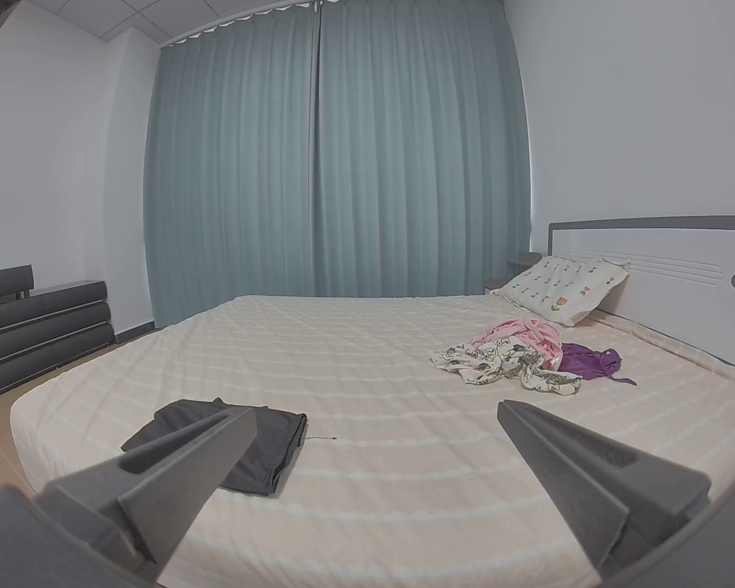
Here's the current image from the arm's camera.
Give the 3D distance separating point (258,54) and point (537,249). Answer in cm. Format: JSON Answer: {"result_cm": 274}
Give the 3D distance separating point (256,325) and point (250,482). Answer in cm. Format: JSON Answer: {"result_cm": 86}
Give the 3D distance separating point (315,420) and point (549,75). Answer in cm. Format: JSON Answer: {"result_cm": 221}
